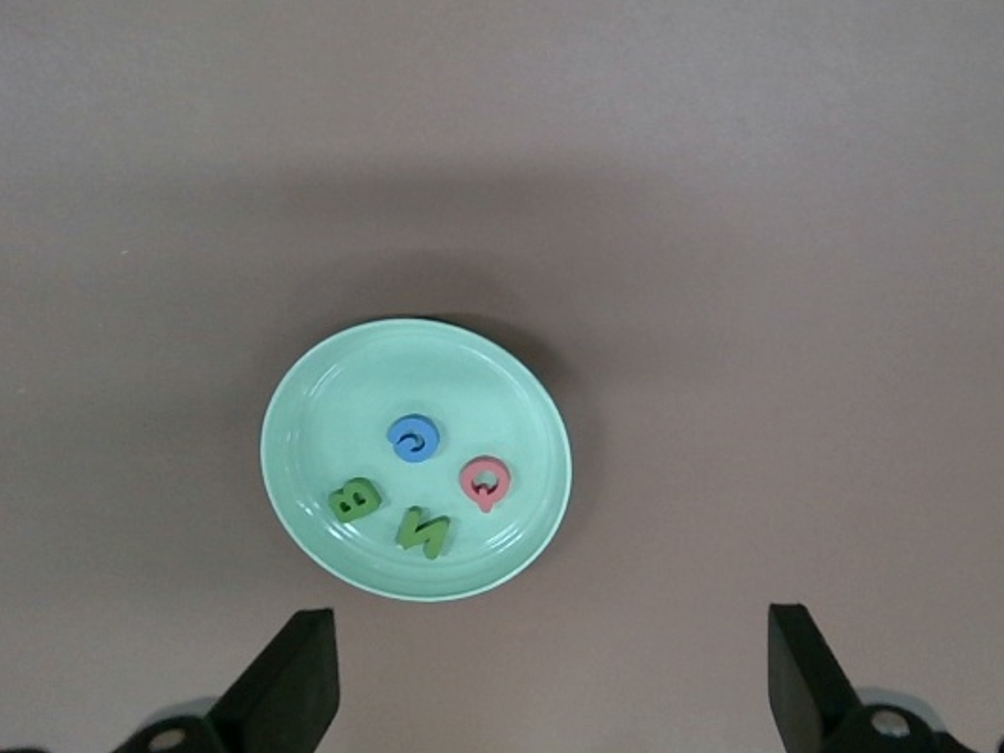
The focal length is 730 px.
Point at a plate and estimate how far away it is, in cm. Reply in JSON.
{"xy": [380, 372], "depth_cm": 46.9}
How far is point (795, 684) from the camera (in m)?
0.125
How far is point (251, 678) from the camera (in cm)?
12.0
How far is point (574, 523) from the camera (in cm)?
50.6
